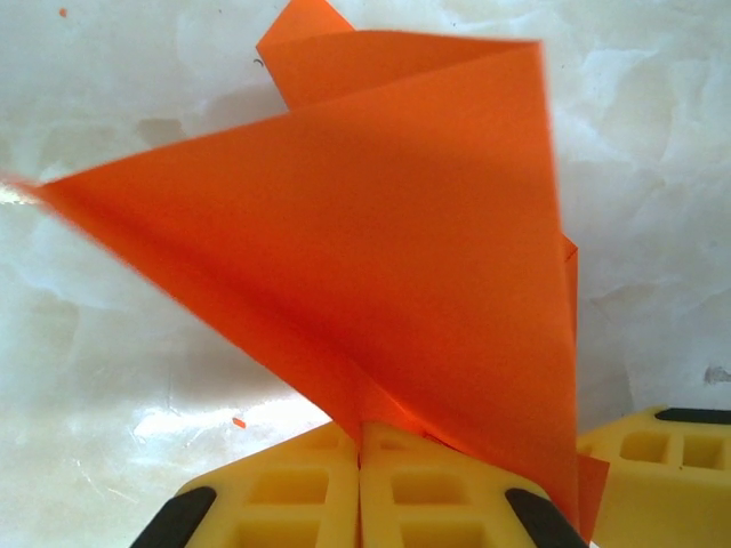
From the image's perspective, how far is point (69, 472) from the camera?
112mm

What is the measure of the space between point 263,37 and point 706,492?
134 mm

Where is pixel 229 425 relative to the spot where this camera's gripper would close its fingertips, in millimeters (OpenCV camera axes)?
(-34, 4, 23)

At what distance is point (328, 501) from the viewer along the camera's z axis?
2.40 inches

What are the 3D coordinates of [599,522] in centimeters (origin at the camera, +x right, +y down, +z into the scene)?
(5.9, 6.0, 10.9)

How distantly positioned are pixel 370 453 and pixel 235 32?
3.55 inches

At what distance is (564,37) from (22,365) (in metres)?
0.154

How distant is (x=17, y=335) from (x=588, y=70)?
0.504 feet

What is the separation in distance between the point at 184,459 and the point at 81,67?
0.095 metres

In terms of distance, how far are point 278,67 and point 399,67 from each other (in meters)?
0.027

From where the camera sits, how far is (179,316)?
0.355 ft

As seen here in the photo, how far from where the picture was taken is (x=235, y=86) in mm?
99

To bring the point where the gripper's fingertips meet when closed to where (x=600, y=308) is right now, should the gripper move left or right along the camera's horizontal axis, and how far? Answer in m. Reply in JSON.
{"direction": "right", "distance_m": 0.070}

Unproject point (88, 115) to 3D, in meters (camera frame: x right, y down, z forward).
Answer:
(-0.058, -0.035, 0.095)

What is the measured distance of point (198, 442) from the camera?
0.116 metres

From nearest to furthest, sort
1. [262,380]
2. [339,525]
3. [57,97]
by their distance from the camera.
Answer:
1. [339,525]
2. [57,97]
3. [262,380]

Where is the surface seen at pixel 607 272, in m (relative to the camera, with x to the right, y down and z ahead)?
(0.072, -0.002, 0.128)

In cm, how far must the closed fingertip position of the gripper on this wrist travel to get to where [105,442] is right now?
6.7

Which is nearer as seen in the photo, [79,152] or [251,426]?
[79,152]

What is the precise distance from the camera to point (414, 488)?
7.1cm

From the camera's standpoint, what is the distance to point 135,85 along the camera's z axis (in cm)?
9.6

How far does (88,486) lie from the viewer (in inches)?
4.46

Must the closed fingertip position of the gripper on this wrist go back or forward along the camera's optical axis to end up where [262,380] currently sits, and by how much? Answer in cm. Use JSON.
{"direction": "forward", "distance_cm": 2.2}

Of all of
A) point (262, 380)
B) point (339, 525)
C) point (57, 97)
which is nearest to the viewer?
point (339, 525)

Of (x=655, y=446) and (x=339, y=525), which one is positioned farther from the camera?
(x=655, y=446)

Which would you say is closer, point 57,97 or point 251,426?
point 57,97

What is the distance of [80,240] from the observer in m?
0.100
